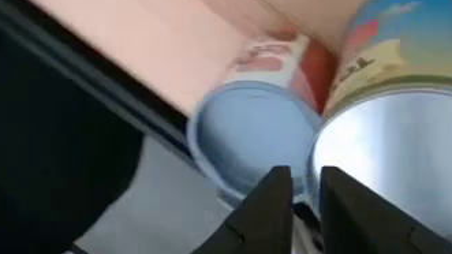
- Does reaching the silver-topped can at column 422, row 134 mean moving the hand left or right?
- right
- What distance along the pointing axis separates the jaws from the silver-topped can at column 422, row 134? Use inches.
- 0.4 inches
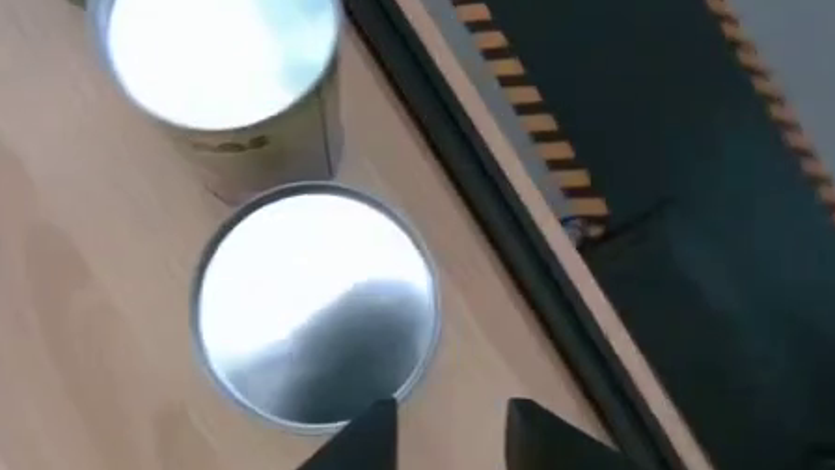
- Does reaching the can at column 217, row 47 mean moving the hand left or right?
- left
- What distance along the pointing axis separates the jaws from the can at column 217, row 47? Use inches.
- 3.2 inches
